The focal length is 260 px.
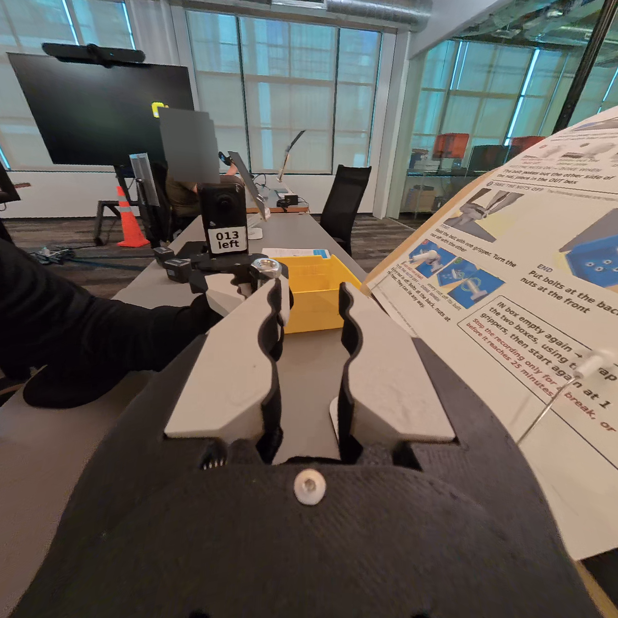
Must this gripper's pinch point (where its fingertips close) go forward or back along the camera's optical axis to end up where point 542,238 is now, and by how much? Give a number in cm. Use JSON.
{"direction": "forward", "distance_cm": 5.7}

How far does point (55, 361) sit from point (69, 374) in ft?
0.12

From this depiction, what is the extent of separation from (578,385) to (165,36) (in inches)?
215.01

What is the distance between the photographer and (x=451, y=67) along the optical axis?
4.19 m

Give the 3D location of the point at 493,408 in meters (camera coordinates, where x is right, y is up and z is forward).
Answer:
(0.116, -0.062, 0.163)

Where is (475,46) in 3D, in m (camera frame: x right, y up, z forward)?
(2.623, 4.131, 4.075)

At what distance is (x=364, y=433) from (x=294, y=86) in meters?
5.61

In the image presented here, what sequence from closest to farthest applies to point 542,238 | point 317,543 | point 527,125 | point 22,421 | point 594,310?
point 317,543
point 594,310
point 542,238
point 22,421
point 527,125

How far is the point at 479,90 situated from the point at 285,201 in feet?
16.04

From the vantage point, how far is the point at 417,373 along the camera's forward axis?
7.9 cm

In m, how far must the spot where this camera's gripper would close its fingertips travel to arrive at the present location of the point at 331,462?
0.26

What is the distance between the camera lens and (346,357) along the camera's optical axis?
49.1 centimetres

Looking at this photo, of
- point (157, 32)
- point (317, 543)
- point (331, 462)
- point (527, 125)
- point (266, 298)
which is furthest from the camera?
point (527, 125)

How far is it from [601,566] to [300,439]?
279mm

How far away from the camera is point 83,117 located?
9.354 feet

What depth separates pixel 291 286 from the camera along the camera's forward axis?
70.5 cm

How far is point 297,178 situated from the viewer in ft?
15.98

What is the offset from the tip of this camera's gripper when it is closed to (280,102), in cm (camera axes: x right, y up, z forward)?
(-48.4, 344.9, 420.3)

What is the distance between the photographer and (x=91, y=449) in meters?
0.33

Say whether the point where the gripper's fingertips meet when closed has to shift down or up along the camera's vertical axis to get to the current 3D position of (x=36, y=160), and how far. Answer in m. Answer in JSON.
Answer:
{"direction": "up", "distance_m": 2.325}

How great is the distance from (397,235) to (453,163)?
76.22 inches

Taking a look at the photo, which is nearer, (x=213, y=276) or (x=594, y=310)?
(x=594, y=310)

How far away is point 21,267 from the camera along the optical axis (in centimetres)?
34.0

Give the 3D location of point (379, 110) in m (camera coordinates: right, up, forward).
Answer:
(1.226, 3.475, 4.541)

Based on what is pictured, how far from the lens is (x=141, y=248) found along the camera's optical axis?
3.38 meters

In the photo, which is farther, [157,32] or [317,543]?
[157,32]

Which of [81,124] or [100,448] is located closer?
[100,448]
